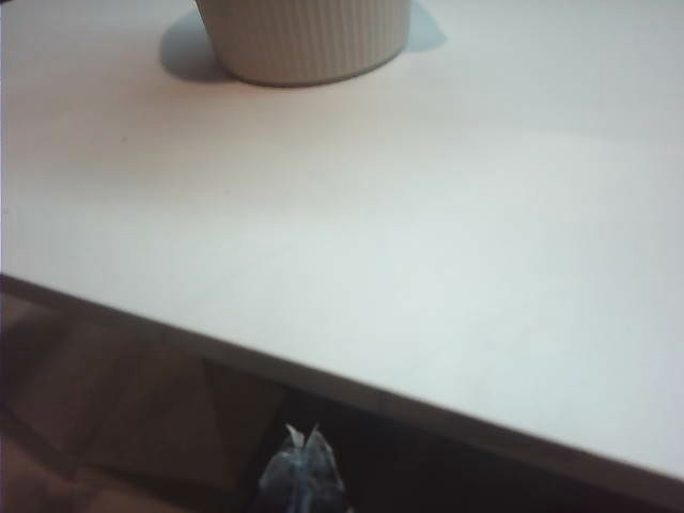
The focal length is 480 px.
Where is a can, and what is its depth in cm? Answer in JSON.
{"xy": [305, 44], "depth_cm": 39.5}
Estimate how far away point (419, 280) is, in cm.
24.5
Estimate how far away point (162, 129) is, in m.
0.391
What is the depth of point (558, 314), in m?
0.221
